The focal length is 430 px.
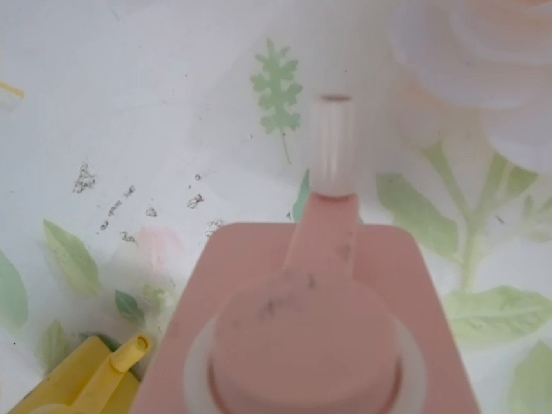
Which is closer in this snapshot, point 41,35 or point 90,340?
point 41,35

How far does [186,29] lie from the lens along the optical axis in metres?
0.19

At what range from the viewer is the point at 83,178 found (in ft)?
0.73

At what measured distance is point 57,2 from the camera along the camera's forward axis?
196 mm

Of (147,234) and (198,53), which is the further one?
(147,234)

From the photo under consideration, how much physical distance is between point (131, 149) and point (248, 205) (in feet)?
0.20

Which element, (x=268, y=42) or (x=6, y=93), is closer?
(x=268, y=42)

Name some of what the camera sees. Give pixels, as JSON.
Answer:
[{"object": "pink pencil sharpener", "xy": [303, 402]}]

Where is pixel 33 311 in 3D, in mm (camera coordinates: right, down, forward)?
(-138, 56, 259)

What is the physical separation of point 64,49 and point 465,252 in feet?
0.66

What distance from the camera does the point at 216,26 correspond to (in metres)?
0.18

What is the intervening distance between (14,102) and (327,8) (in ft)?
0.51

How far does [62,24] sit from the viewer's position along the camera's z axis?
199 mm

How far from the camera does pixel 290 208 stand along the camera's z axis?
0.20 metres

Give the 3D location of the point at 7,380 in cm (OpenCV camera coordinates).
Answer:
(-16.6, 10.1, 28.2)

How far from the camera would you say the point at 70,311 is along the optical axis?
252 mm

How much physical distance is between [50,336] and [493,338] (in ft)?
0.79

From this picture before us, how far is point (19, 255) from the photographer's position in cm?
24.8
